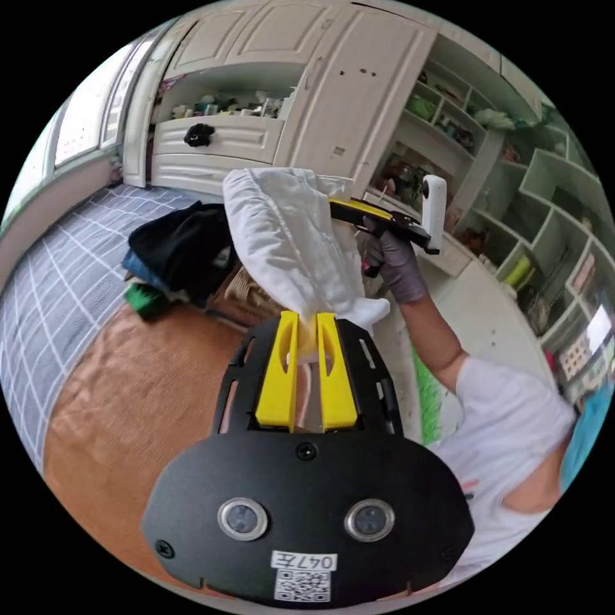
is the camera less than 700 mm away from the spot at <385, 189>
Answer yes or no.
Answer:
No.
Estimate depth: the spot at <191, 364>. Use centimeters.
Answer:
74.0 cm.
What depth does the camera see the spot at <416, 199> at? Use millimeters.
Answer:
2102 mm.
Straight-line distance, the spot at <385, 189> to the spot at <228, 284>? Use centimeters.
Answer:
198.3 cm.
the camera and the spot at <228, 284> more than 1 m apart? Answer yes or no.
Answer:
No.
